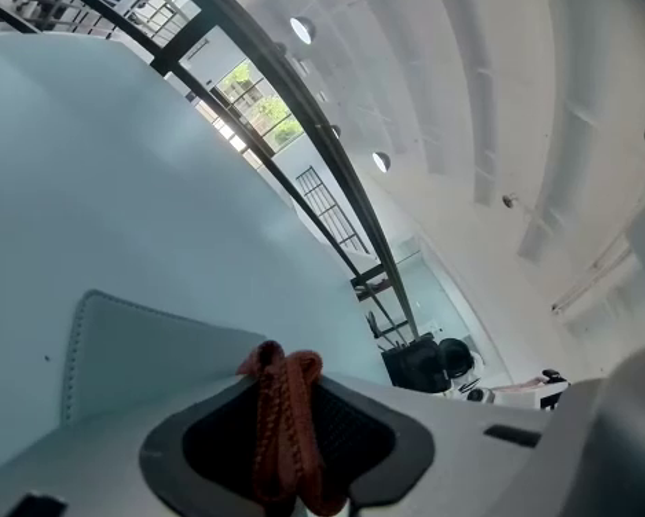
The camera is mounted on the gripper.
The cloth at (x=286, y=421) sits 80 mm from the camera.
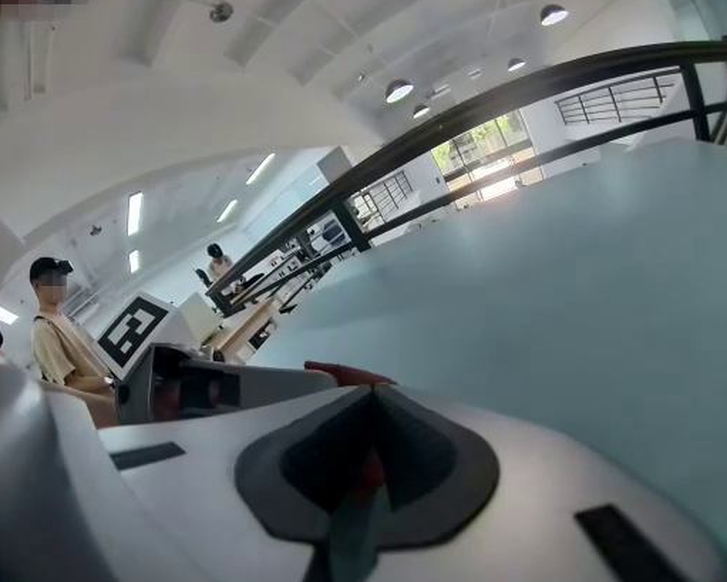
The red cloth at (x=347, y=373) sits 140 mm from the camera.
